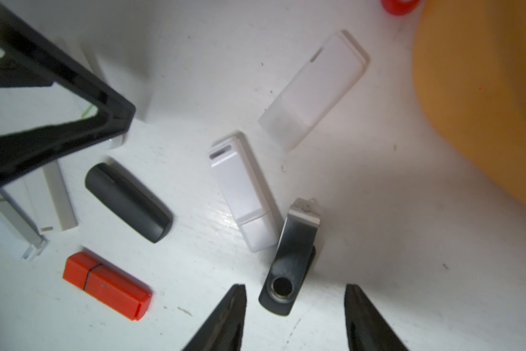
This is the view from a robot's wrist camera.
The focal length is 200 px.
- the metal swivel flash drive width, estimated (cm): 1.9
- approx. length of the metal swivel flash drive (cm): 5.9
